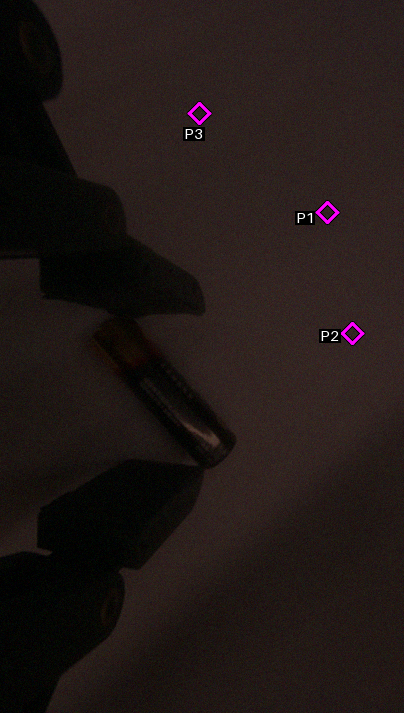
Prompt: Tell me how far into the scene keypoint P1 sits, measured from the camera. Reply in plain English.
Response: Around 4.9 in.

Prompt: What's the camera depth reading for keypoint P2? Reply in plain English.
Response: Estimated at 4.9 in.

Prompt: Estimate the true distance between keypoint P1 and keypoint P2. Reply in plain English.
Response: 1.7 in

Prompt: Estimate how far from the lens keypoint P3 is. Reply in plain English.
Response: Estimated at 4.6 in.

